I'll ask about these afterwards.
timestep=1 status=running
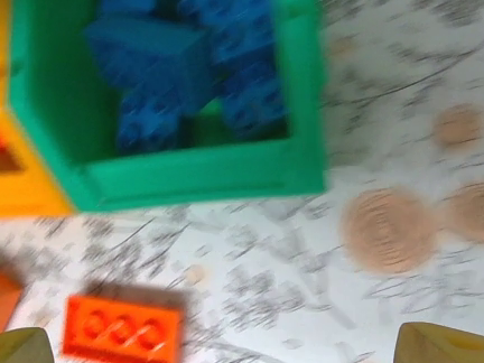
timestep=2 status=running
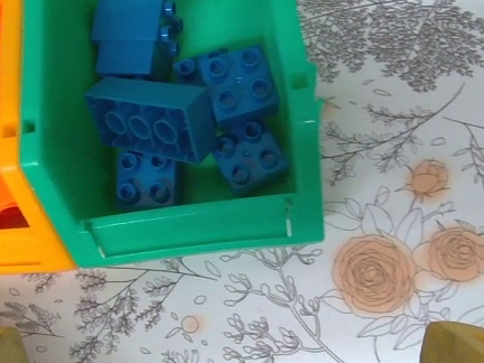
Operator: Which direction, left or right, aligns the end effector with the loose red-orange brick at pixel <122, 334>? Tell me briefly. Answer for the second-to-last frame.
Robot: Looks like left.
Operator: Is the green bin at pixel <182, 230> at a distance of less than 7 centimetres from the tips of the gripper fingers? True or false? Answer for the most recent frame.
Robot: false
